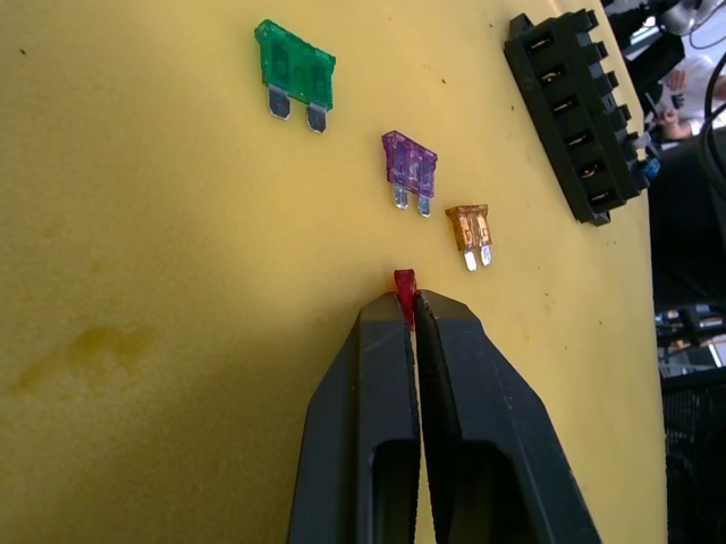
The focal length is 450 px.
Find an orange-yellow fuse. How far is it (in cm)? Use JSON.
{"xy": [472, 235], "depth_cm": 13.6}
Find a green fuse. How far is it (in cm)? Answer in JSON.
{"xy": [296, 68], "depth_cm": 9.9}
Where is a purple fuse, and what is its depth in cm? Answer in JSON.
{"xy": [410, 161], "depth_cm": 12.2}
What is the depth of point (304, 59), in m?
0.100
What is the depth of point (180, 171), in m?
0.076
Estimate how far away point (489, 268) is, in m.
0.145
